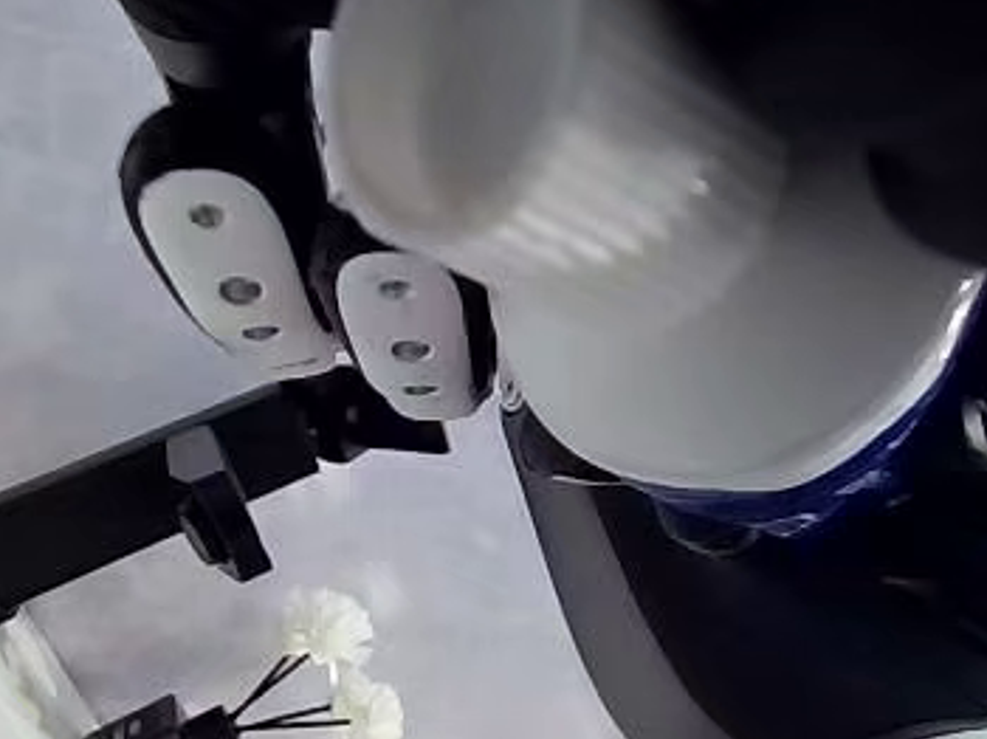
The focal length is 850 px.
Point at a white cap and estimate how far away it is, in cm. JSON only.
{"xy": [540, 88], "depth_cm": 5.7}
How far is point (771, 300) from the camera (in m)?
0.071
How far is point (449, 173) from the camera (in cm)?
6.3
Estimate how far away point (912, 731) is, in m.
0.120
